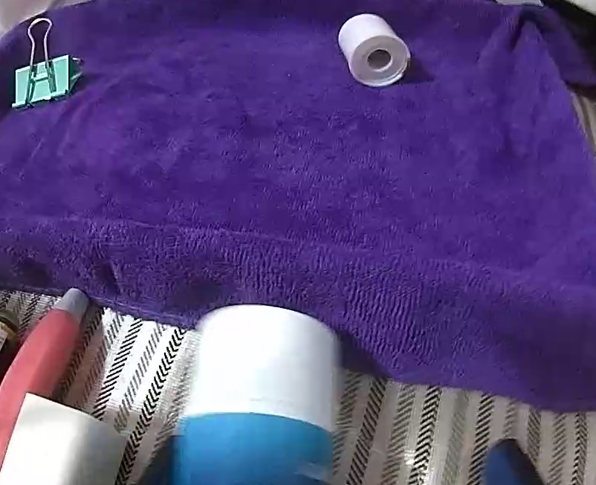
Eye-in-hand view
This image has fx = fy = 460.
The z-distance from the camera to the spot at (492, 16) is 0.216 m.
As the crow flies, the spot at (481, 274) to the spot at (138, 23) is 0.270 m.
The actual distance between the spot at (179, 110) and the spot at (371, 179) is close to 0.102 m.
